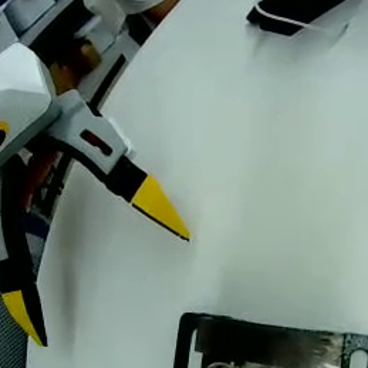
the point at (178, 209) z distance from camera: 245 millimeters
nearer to lens (the point at (51, 229) / the point at (269, 299)): the point at (269, 299)
lens-to-point at (158, 347) distance: 197 millimeters
the point at (247, 110) distance to camera: 271 millimeters
